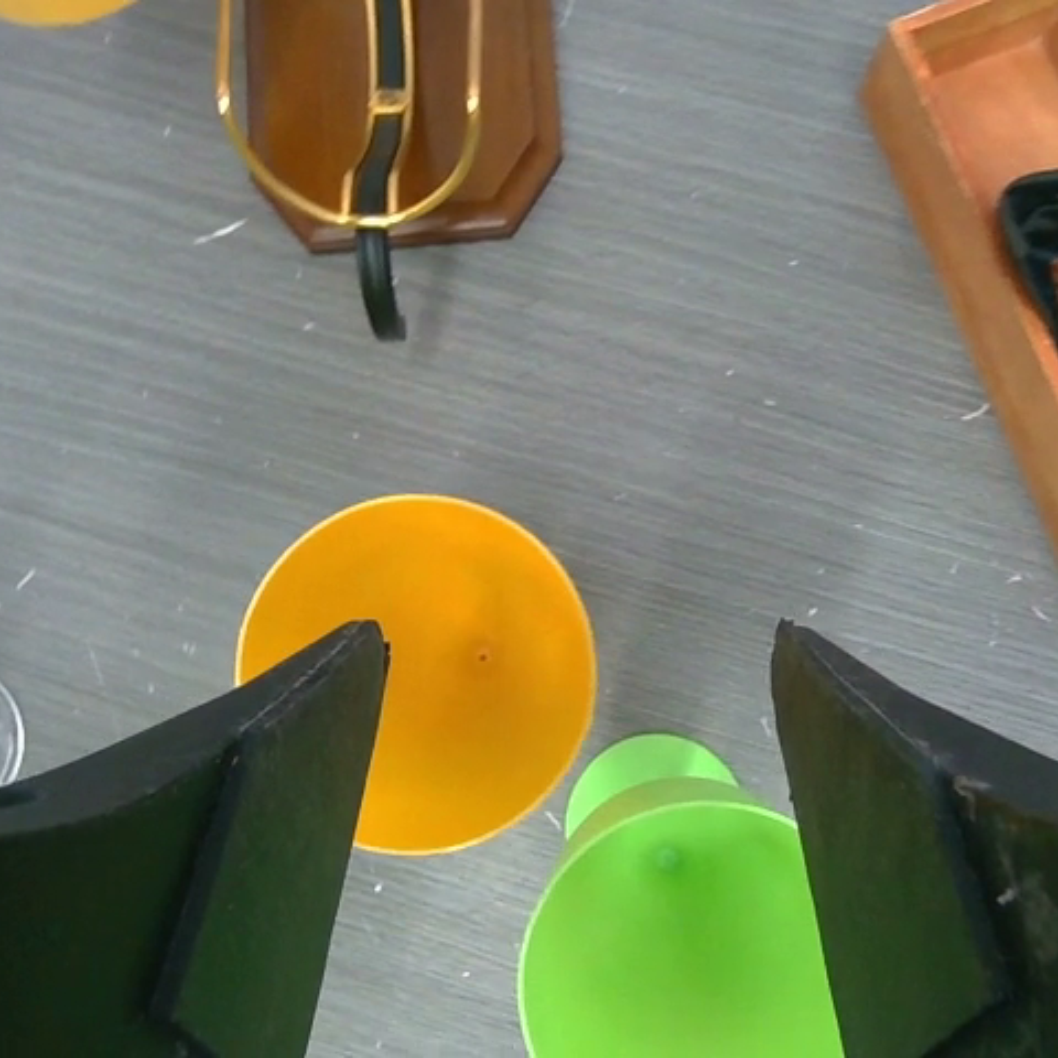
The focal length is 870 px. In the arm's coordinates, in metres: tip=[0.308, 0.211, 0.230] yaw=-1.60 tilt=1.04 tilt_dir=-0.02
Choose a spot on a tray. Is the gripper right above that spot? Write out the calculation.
Tray: pixel (988, 93)
Where the gripper would land: (583, 653)
Gap right in the image ≈ 0.177 m
Gap up in the image ≈ 0.251 m
Image right, in the arm's axes = (cos(yaw), sin(yaw)) = (cos(-1.60), sin(-1.60)) = (-0.029, -1.000)
Image up, in the arm's axes = (-sin(yaw), cos(yaw)) = (1.000, -0.029)
Move = gap right × image right + gap up × image up = 0.177 × (-0.029, -1.000) + 0.251 × (1.000, -0.029) = (0.246, -0.184) m
Goal = tip + move = (0.308, 0.211) + (0.246, -0.184) = (0.554, 0.027) m
Length of the move = √(0.246² + (-0.184)²) = 0.307 m
Lined up (within 0.02 m)? 0.307 ≥ 0.02, so no
